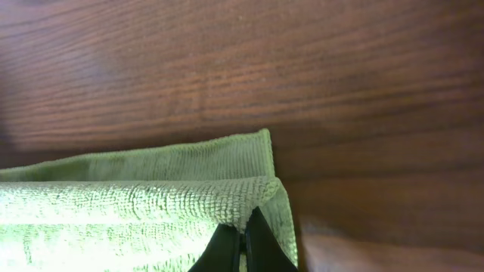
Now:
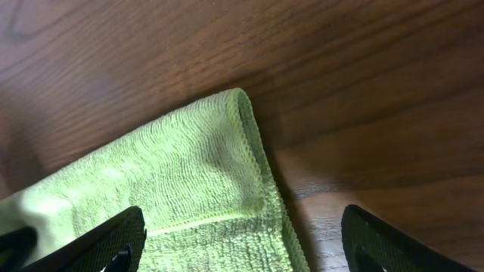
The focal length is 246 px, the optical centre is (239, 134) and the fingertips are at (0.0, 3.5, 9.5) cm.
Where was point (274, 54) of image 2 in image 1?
[298, 90]
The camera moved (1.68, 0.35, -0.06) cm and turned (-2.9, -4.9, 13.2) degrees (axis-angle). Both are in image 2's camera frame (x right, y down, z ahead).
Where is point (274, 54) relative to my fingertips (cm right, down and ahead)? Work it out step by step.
Same point in image 1: (298, 90)
Lens distortion: small
With the camera's turn undone = (298, 90) rotated by (2.9, 4.9, -13.2) degrees = (308, 61)
Parallax in x = 308 - 274 = 34 px
Pixels from centre = 308 - 239 = 69 px
Depth = (focal length × move right - pixels from centre × move ahead) / parallax = (246 × 1.68 - 69 × (-0.06)) / 34 = (413.28 - (-4.14)) / 34 = 417.42 / 34 = 12.3 cm
Right of the camera = (x - centre x) × depth / focal length = (274 - 239) × 12.3 / 246 = 1.8 cm
Down from the camera = (y - centre y) × depth / focal length = (54 - 134) × 12.3 / 246 = -4.0 cm
From the fingertips = (right, down, depth) - fingertips = (1.8, -4.0, 12.3) - (0.0, 3.5, 9.5) = (1.8, -7.5, 2.8) cm
If I closed now, would that point be between the fingertips? no
